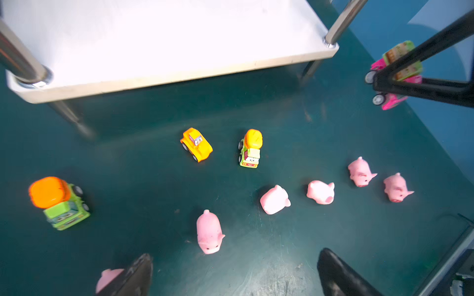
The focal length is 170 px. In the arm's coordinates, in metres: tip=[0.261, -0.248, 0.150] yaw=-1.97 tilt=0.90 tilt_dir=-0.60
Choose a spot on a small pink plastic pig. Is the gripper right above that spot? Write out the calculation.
Small pink plastic pig: at (209, 231)
Spot straight below the gripper: (208, 249)
Gap right in the image ≈ 0.000 m
Gap up in the image ≈ 0.017 m
Image right, in the arm's axes = (cos(yaw), sin(yaw)) = (cos(-1.97), sin(-1.97)) = (-0.389, -0.921)
Image up, in the arm's axes = (-sin(yaw), cos(yaw)) = (0.921, -0.389)
Move = gap right · image right + gap up · image up = 0.000 · (-0.389, -0.921) + 0.017 · (0.921, -0.389) = (0.016, -0.007) m
Goal = tip + move = (0.261, -0.248) + (0.016, -0.007) = (0.277, -0.255) m
Distance to move = √(0.016² + (-0.007)²) = 0.017 m
Lined up (within 0.02 m)? 0.017 < 0.02, so yes
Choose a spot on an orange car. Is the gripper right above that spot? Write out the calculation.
Orange car: at (193, 141)
Spot straight below the gripper: (208, 249)
Gap right in the image ≈ -0.029 m
Gap up in the image ≈ 0.128 m
Image right, in the arm's axes = (cos(yaw), sin(yaw)) = (cos(-1.97), sin(-1.97)) = (-0.389, -0.921)
Image up, in the arm's axes = (-sin(yaw), cos(yaw)) = (0.921, -0.389)
Move = gap right · image right + gap up · image up = -0.029 · (-0.389, -0.921) + 0.128 · (0.921, -0.389) = (0.129, -0.023) m
Goal = tip + move = (0.261, -0.248) + (0.129, -0.023) = (0.390, -0.271) m
Distance to move = √(0.129² + (-0.023)²) = 0.131 m
Lined up (within 0.02 m)? 0.131 ≥ 0.02, so no
